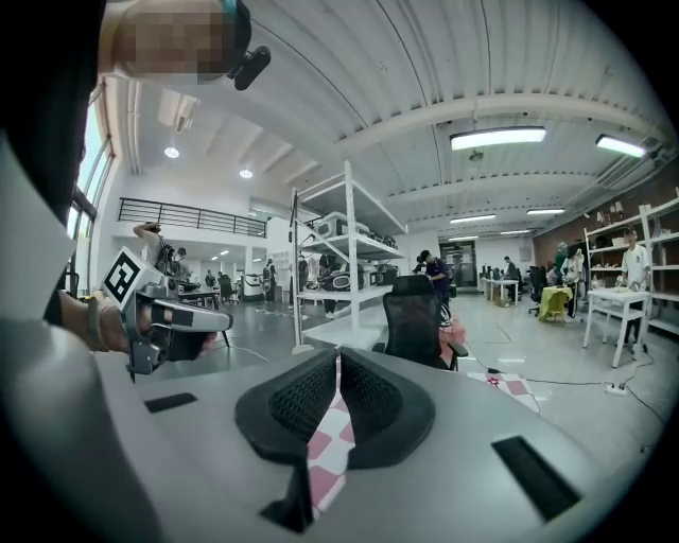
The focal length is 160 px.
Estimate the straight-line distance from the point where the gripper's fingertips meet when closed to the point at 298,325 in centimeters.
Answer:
135.5

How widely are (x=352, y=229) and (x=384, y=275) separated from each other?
956 millimetres

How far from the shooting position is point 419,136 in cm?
156.3

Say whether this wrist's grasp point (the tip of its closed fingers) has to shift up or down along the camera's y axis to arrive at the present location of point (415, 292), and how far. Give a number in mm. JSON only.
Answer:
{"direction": "down", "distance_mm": 138}

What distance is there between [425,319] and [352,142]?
211.4cm

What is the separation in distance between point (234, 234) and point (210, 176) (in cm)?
251.2

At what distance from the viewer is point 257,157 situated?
179.06 inches

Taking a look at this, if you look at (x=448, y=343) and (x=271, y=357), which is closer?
(x=448, y=343)

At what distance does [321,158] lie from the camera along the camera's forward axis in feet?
6.02

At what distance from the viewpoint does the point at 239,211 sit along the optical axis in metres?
5.75

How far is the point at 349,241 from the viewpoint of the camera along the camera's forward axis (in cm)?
104.0

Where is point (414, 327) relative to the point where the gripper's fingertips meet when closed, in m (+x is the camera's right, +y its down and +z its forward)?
(0.641, 0.430, 1.137)

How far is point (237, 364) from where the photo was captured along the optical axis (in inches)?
56.59

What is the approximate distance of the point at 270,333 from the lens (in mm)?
2444

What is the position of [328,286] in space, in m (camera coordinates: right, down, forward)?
(-0.098, 0.147, 1.407)

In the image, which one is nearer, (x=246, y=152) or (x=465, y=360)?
(x=465, y=360)

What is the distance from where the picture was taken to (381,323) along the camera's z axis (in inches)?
62.45

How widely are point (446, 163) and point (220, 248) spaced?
285.44 inches

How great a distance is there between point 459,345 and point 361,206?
1451 millimetres

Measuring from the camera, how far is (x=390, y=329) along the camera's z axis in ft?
4.27

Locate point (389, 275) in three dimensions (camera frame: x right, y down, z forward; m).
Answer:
(0.608, 0.060, 1.880)

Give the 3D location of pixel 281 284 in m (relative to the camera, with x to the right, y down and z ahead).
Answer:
(-2.043, 0.513, 5.461)

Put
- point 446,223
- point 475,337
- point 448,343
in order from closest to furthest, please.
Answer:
point 448,343
point 475,337
point 446,223

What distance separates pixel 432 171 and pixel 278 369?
328.2 centimetres

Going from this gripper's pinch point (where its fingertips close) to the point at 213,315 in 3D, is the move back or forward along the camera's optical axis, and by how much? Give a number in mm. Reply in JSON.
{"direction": "forward", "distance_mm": 57}

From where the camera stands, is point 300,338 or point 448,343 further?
point 300,338

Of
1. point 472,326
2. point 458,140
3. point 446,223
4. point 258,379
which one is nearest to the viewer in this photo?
point 258,379
